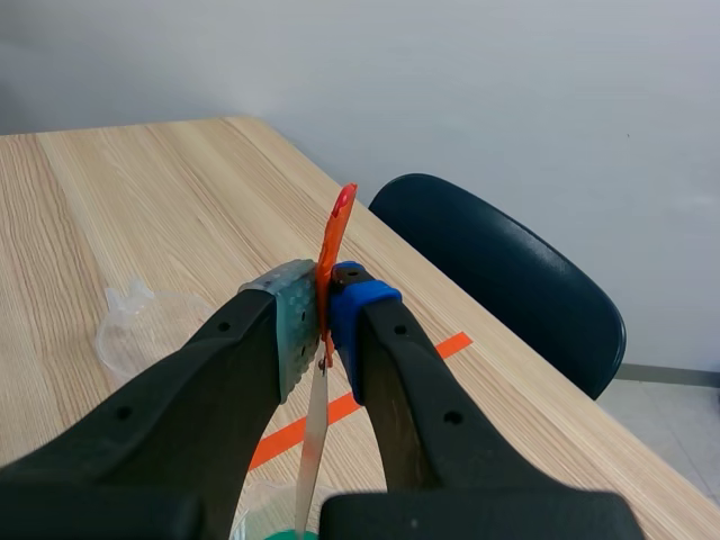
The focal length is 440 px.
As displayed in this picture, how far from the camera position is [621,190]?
3.371ft

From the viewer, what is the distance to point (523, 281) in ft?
1.977

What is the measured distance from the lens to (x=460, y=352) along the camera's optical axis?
522 millimetres

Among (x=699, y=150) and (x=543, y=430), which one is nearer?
(x=543, y=430)

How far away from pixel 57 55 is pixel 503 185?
93.5 cm

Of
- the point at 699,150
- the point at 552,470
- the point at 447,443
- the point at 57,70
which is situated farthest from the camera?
the point at 699,150

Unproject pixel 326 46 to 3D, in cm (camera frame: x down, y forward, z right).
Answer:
(-41.5, 82.0, -7.6)

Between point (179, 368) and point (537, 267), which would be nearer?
point (179, 368)

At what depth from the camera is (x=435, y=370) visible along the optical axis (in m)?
0.076

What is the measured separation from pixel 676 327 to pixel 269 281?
1.561 metres

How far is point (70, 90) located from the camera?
0.846 metres

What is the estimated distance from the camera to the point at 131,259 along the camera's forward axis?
1.746 feet

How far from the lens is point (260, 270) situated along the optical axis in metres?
0.561

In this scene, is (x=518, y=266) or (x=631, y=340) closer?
(x=518, y=266)

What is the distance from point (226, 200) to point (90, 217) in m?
0.180

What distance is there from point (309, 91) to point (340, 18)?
5.72 inches

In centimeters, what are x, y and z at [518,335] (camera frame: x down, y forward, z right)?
(9.2, 59.6, 20.5)

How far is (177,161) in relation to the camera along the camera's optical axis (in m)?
0.717

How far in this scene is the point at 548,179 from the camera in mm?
1007

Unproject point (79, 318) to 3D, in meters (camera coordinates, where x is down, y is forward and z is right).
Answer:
(0.053, 0.453, -0.300)

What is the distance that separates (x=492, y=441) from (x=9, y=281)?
57.7 cm

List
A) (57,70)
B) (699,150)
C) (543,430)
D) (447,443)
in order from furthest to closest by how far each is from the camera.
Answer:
(699,150) → (57,70) → (543,430) → (447,443)

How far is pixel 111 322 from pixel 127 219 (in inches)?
10.70
